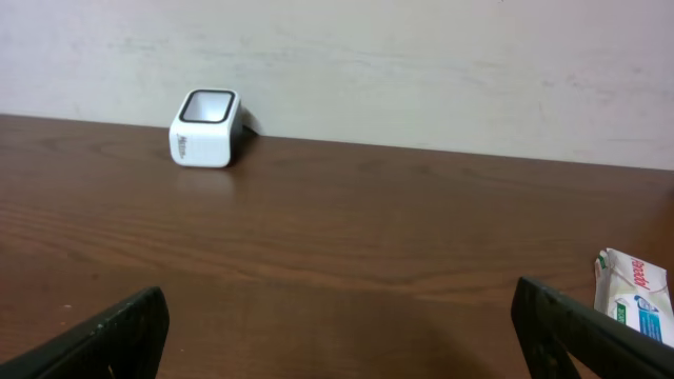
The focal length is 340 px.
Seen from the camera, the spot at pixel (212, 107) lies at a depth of 51.3 cm.
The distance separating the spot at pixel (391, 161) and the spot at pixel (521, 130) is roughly 23.3 cm.
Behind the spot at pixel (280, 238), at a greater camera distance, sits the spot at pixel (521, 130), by 19.6 cm.
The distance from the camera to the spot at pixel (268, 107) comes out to 58.1 cm.
